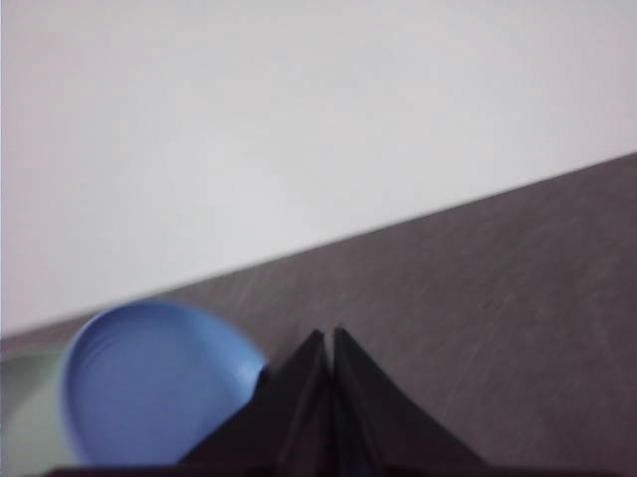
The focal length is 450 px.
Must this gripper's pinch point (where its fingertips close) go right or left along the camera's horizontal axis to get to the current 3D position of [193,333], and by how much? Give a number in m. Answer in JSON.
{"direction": "left", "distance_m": 0.116}

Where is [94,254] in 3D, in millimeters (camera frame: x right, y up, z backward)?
(-432, -33, -838)

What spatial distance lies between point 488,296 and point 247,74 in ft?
1.541

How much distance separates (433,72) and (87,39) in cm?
51.8

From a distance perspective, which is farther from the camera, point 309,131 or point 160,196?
point 160,196

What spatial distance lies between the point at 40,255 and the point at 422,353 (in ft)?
2.478

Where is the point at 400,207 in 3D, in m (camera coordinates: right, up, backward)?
(0.125, 0.050, -0.754)

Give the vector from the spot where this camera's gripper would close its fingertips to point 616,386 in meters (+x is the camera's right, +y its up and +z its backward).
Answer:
(0.221, -0.085, -0.222)

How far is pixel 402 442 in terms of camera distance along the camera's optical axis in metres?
0.071

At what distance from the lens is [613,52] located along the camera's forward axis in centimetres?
63.1

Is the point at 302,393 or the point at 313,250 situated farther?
the point at 313,250

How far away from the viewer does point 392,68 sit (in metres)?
0.663

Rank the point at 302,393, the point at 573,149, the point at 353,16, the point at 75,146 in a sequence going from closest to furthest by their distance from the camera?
the point at 302,393 → the point at 353,16 → the point at 573,149 → the point at 75,146

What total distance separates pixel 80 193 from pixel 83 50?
241 millimetres

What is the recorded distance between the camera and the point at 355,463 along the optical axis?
8.8 centimetres

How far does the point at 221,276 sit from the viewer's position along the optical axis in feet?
2.669

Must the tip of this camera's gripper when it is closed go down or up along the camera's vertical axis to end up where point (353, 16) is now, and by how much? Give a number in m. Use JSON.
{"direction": "up", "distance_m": 0.343}

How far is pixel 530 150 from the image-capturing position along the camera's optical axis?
697 millimetres

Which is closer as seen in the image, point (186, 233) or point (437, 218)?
point (437, 218)

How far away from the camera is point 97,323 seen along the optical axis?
0.314m

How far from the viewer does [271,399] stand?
0.276 feet

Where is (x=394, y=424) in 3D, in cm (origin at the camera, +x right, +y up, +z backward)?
(1.1, -3.2, -7.6)

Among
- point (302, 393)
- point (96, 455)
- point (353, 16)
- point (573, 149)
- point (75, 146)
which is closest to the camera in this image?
point (302, 393)

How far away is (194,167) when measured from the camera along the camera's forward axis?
29.44 inches

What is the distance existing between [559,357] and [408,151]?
1.346 ft

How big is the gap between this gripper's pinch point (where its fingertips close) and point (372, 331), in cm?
40.1

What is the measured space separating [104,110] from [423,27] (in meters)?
0.509
